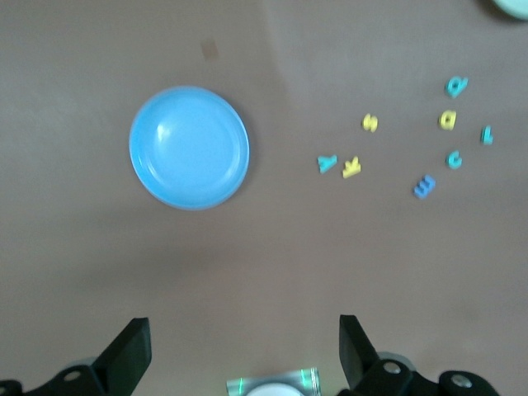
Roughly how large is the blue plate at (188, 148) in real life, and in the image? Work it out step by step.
Real size ≈ 20.3 cm
Edges: (189, 87), (189, 209)
Apparent size = 209 - 87 = 122 px
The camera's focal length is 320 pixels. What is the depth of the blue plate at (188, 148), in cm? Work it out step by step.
Distance from the camera = focal length × real size / apparent size = 320 × 20.3 / 122 = 53.2 cm
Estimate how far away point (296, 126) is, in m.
0.549
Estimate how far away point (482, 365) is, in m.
0.679
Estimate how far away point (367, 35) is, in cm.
51.6
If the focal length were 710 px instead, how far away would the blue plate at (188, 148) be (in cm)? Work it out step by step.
Distance from the camera = focal length × real size / apparent size = 710 × 20.3 / 122 = 118.1 cm
